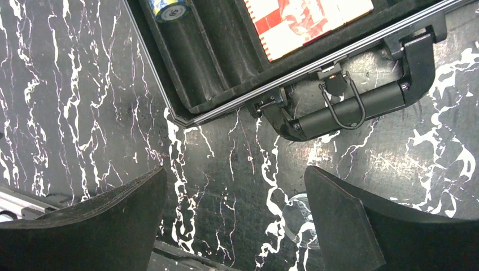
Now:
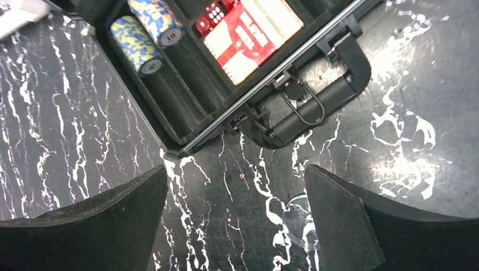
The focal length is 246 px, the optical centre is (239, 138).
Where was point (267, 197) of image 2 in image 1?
[271, 186]
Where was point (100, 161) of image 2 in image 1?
[96, 105]
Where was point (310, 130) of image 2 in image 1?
[338, 131]
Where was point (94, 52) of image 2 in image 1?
out of view
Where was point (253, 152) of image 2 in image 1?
[268, 137]
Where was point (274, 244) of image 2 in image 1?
[267, 232]
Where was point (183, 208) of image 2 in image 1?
[179, 175]
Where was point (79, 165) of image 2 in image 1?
[72, 103]
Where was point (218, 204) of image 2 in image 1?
[218, 180]
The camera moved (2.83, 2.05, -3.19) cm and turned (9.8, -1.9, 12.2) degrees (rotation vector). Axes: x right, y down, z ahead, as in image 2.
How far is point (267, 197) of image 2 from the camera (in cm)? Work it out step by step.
In image 1: (271, 186)
Lens distortion: small
With the camera's turn undone = (271, 186) rotated by (-9.8, 1.9, -12.2) degrees = (296, 222)
Shift in x = 296 - 267 = 29 px
Pixels from centre = 296 - 239 = 57 px
Depth = (focal length * move right - pixels from centre * move ahead) / shift = (246 * 2.83 - 57 * (-3.19)) / 29 = (696.18 - (-181.83)) / 29 = 878.01 / 29 = 30.3 cm
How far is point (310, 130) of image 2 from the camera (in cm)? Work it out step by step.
In image 1: (338, 131)
Lens distortion: small
With the camera's turn undone = (338, 131) rotated by (-9.8, 1.9, -12.2) degrees = (349, 151)
Shift in x = 349 - 310 = 39 px
Pixels from centre = 349 - 239 = 110 px
Depth = (focal length * move right - pixels from centre * move ahead) / shift = (246 * 2.83 - 110 * (-3.19)) / 39 = (696.18 - (-350.9)) / 39 = 1047.08 / 39 = 26.8 cm
